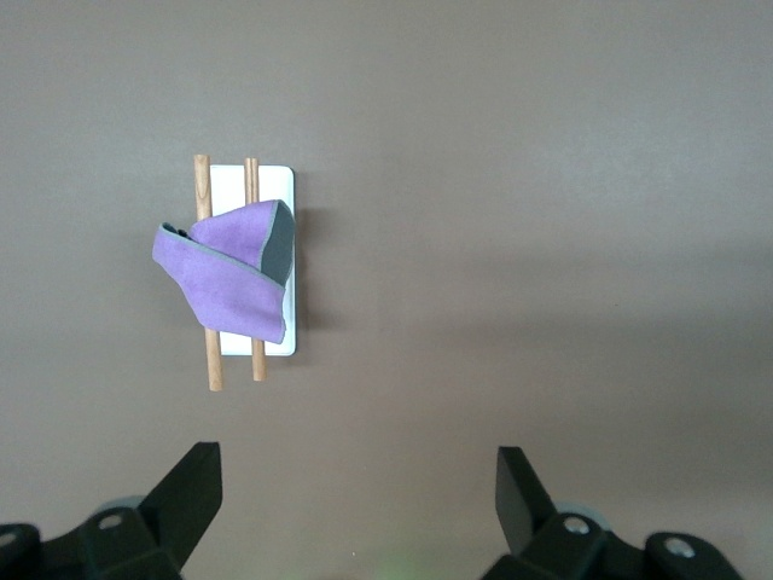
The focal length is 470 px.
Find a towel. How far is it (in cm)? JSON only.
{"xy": [232, 265], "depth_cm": 46.8}
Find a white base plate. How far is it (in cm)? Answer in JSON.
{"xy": [274, 178], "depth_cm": 57.2}
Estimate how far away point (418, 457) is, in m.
0.652
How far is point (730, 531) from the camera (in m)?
0.688
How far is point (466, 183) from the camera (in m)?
0.589
